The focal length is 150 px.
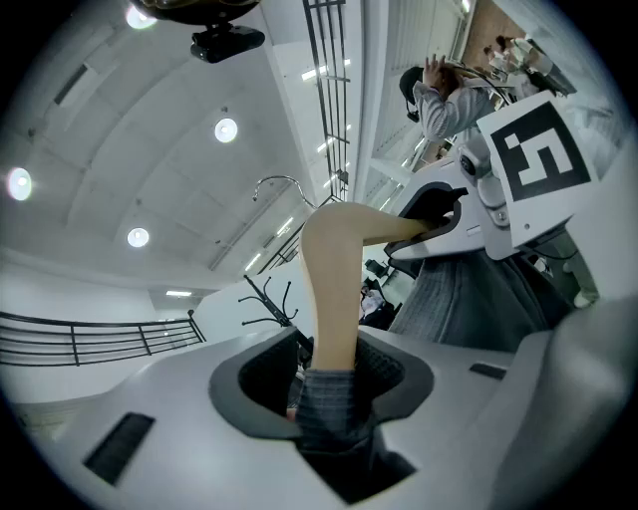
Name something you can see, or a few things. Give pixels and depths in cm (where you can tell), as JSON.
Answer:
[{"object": "grey striped garment", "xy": [470, 299]}, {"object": "black coat rack", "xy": [261, 297], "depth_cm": 91.8}]

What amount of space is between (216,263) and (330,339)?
6.987m

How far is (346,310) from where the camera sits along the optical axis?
0.094 meters

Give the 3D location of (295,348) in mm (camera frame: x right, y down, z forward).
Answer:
(-17, 67, 98)

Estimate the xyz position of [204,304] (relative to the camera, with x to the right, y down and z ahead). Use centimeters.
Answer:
(-300.4, 129.5, 328.7)

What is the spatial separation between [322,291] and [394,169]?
3.442 m

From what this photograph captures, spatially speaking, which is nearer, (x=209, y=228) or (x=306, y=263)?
(x=306, y=263)

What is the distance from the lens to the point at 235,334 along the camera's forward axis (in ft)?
9.322

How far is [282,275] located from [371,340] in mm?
3220

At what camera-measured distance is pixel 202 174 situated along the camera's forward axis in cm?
326.3

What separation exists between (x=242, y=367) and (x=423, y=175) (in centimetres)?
21.5

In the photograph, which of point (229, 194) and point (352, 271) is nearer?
point (352, 271)

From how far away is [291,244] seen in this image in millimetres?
5192

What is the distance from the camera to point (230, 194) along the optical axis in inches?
173.37

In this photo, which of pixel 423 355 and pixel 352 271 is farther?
pixel 352 271

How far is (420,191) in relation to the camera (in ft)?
0.448

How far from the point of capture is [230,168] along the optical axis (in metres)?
3.801

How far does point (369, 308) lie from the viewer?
2.491 meters
